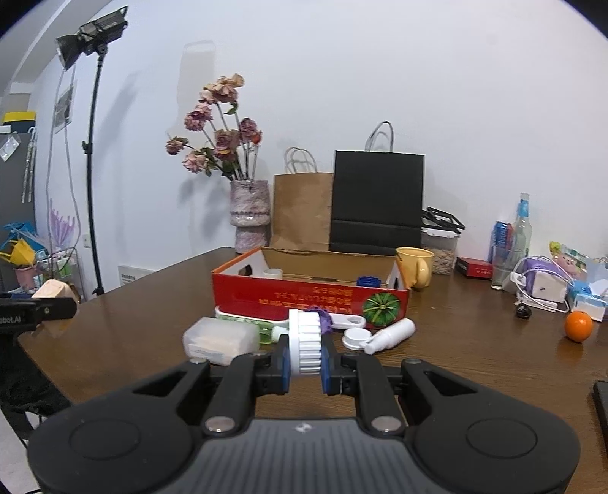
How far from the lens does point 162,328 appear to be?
0.42 metres

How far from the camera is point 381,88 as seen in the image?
0.73 metres

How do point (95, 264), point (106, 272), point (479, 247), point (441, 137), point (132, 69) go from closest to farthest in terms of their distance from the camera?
point (441, 137) → point (479, 247) → point (95, 264) → point (132, 69) → point (106, 272)

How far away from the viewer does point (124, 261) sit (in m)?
1.32

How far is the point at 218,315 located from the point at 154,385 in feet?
1.22

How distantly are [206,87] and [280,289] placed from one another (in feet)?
2.24

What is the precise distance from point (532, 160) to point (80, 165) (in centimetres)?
228.6

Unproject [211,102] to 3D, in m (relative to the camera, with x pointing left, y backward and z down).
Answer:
(0.278, -0.694, -0.507)

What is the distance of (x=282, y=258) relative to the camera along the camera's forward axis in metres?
0.68

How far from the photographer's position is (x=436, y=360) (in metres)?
0.35

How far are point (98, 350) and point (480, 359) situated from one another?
57.1 centimetres

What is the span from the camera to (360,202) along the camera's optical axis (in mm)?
757

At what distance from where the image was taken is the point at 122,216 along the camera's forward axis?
123.6cm

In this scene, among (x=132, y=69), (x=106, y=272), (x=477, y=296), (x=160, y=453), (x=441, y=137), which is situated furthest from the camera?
(x=106, y=272)

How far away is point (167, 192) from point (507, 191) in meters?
1.30

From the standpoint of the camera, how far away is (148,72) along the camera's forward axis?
37.98 inches

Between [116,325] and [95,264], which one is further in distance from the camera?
[95,264]

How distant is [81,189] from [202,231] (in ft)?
3.61

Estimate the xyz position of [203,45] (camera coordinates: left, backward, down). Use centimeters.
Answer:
(43.7, -85.2, -97.4)

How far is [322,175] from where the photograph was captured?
0.82 m

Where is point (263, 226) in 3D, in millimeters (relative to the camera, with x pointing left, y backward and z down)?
(137, -916, -156)

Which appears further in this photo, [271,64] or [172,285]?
[271,64]

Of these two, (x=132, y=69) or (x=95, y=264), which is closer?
(x=95, y=264)
